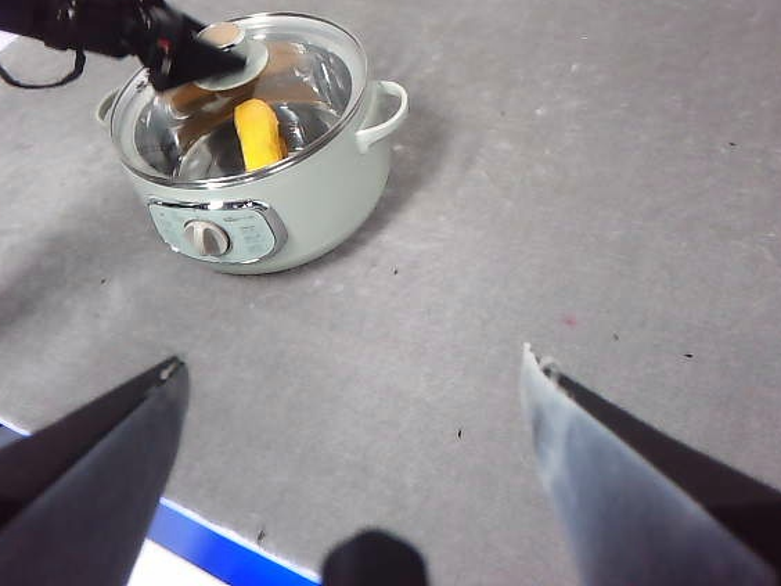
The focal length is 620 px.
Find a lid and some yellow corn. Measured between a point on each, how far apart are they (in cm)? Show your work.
Lid: at (175, 136), depth: about 60.5 cm
Yellow corn: at (263, 146), depth: about 59.2 cm
Difference in the image plane: about 8.8 cm
Depth difference = 60.5 - 59.2 = 1.3 cm
Distance = sqrt(difference in the image plane^2 + depth difference^2) = sqrt(8.8^2 + 1.3^2) = 8.9 cm
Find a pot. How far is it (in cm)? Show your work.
Location: (236, 218)
Edge pixels: (150, 212), (367, 78)
Size in pixels = sqrt((367 - 150)^2 + (212 - 78)^2) = 255 px
Actual size: about 21.6 cm
Depth = focal length * actual size / size in pixels = 620 * 21.6 / 255 = 52.5 cm
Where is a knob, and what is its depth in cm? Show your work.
Location: (208, 238)
Edge pixels: (186, 238), (227, 238)
Size in pixels = 227 - 186 = 41 px
Actual size: about 3.6 cm
Depth = focal length * actual size / size in pixels = 620 * 3.6 / 41 = 54.4 cm
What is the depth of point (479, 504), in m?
0.435
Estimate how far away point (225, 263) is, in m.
0.549
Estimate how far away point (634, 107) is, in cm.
64.4
